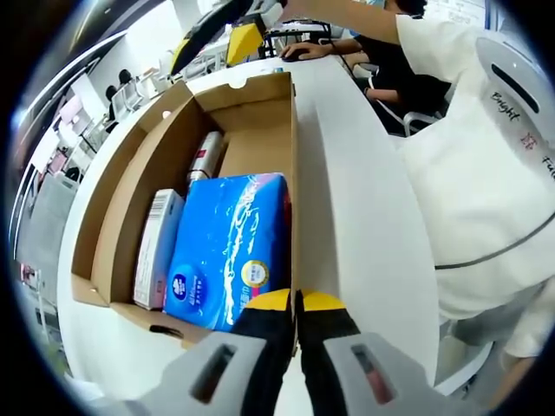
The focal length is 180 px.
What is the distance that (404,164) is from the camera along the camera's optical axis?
0.742ft

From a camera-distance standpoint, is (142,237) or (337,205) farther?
(337,205)

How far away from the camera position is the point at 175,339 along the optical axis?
0.145 m

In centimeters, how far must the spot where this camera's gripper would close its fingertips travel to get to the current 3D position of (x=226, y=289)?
4.3

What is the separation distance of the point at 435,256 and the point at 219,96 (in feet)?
1.171

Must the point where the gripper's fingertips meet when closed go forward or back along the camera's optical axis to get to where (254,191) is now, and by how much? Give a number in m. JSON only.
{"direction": "forward", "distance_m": 0.027}

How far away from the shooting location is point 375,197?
0.663 feet

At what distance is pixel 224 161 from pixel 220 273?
0.184 meters

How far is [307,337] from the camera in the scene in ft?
0.200

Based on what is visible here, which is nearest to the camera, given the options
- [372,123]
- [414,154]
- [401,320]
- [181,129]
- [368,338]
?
[368,338]

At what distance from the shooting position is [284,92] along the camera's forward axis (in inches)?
8.64

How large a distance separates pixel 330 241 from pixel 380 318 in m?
0.097

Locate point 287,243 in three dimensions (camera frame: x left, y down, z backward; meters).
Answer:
(0.002, 0.026, -0.149)

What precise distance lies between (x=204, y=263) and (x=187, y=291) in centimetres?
2.7

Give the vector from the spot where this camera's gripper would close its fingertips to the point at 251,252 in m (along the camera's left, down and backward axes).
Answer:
(0.025, -0.021, -0.002)

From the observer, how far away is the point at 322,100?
1.028 ft

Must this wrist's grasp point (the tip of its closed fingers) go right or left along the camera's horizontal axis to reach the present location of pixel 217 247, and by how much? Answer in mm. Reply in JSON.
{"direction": "left", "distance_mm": 53}

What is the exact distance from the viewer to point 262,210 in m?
0.142

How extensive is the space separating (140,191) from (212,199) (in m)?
0.085

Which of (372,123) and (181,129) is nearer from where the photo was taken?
(181,129)

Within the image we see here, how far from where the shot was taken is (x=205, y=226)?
0.462 ft

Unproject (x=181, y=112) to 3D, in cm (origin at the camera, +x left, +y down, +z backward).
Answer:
(15.0, -13.8, -19.4)

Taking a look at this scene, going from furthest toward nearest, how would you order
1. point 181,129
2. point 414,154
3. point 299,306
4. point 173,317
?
point 414,154 > point 181,129 > point 173,317 > point 299,306

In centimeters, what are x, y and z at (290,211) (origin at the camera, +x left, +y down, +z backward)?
(0.0, 0.0, -16.4)

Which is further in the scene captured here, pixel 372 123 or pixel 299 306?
pixel 372 123

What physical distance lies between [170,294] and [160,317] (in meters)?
0.023

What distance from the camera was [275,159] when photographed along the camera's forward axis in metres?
0.241
